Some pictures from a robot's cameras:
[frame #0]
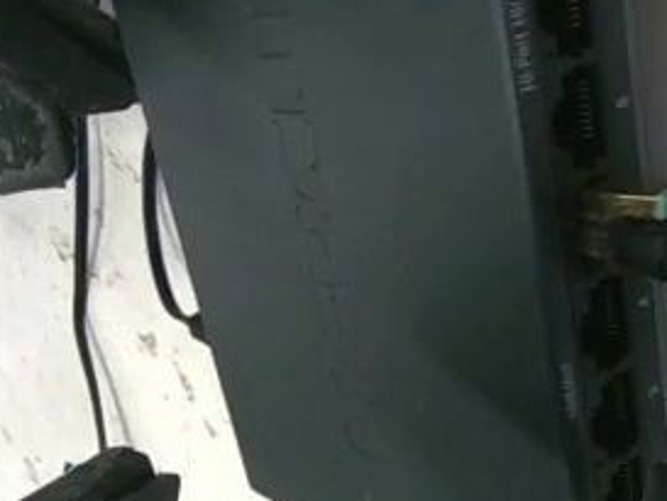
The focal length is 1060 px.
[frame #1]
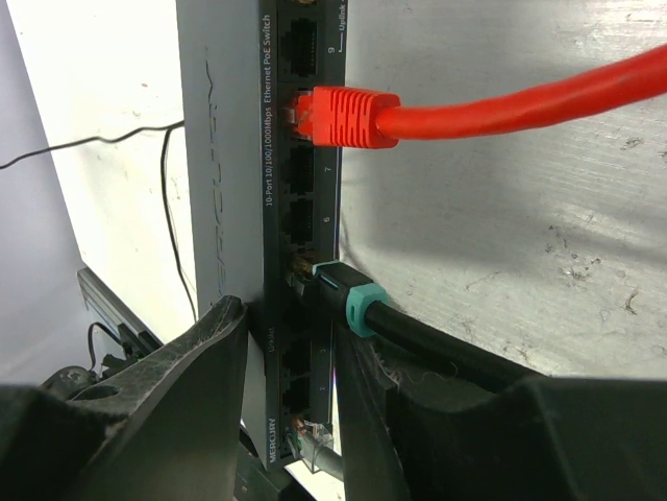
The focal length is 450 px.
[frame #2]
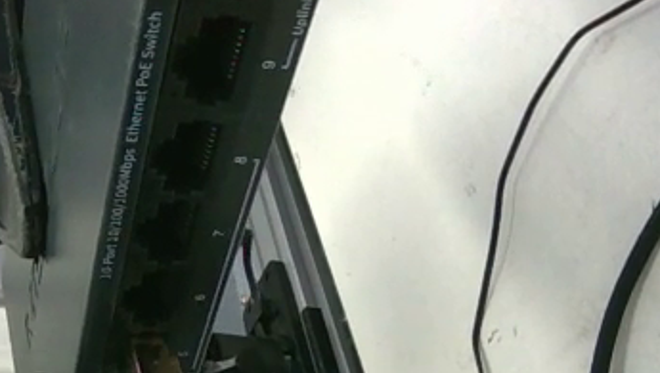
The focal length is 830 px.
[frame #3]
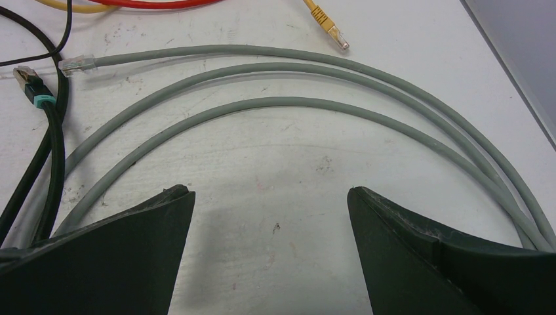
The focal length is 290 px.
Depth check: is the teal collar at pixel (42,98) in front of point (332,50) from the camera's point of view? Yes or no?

yes

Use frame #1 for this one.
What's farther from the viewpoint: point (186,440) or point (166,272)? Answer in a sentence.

Point (166,272), it's more distant.

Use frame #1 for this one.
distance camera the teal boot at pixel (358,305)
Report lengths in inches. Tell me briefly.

Approximately 4.1 inches.

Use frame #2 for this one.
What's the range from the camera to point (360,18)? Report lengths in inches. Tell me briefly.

24.5 inches or so.

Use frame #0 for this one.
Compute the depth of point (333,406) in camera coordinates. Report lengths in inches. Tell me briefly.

Roughly 7.6 inches.

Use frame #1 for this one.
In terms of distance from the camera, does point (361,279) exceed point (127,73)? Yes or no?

no

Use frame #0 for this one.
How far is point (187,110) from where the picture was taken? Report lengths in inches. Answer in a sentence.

It's about 7.6 inches away.

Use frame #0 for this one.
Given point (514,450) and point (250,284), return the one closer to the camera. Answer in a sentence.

The closer one is point (514,450).

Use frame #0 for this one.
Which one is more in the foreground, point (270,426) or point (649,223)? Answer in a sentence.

Point (649,223) is in front.

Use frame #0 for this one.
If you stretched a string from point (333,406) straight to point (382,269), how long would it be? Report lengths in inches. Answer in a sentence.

I'd say 1.5 inches.

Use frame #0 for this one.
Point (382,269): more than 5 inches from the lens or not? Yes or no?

yes

